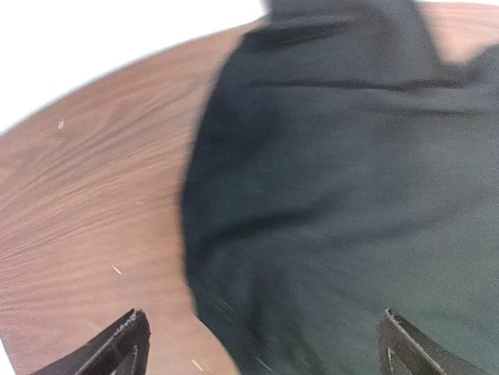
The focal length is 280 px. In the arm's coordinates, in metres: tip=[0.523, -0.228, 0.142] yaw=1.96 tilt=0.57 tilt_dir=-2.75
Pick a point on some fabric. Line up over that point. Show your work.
Fabric: pixel (348, 194)
Spot straight below the gripper: (262, 271)
Gap right in the picture ~ 0.074 m
Gap up in the picture ~ 0.065 m
Picture right, in the arm's axes = (cos(yaw), sin(yaw)) = (cos(1.96), sin(1.96)) = (-0.379, 0.925)
Picture up, in the arm's axes = (-sin(yaw), cos(yaw)) = (-0.925, -0.379)
Move = gap right * picture right + gap up * picture up = 0.074 * (-0.379, 0.925) + 0.065 * (-0.925, -0.379) = (-0.088, 0.044) m
Goal = tip + move = (0.523, -0.228) + (-0.088, 0.044) = (0.435, -0.184) m
Distance to move = sqrt((-0.088)**2 + 0.044**2) = 0.098 m
Already lined up (within 0.02 m)? 0.098 >= 0.02, so no
